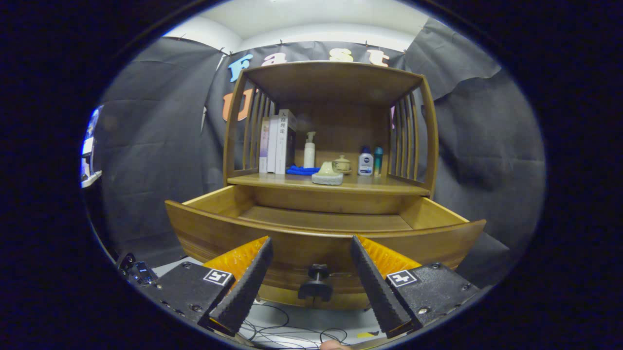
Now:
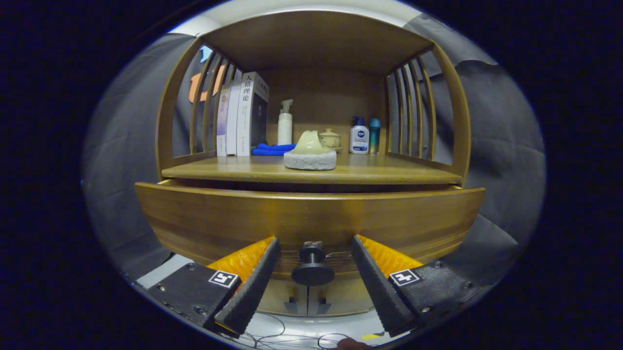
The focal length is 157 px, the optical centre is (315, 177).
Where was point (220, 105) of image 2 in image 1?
[262, 134]
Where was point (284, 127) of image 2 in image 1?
[309, 153]
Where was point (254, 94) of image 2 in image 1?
[288, 128]
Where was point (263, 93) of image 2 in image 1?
[293, 125]
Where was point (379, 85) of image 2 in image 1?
[383, 117]
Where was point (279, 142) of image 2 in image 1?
[305, 165]
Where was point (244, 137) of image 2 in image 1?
[281, 160]
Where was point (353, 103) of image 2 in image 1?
[362, 134]
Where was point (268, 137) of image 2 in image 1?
[296, 160]
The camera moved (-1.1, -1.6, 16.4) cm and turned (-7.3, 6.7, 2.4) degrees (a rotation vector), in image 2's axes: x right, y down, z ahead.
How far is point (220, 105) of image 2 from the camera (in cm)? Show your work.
Same point in image 1: (262, 134)
Lens distortion: too large to triangulate
Estimated depth ≈ 32.0 cm
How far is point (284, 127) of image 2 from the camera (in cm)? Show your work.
Same point in image 1: (309, 153)
Lens distortion: too large to triangulate
Estimated depth ≈ 44.9 cm
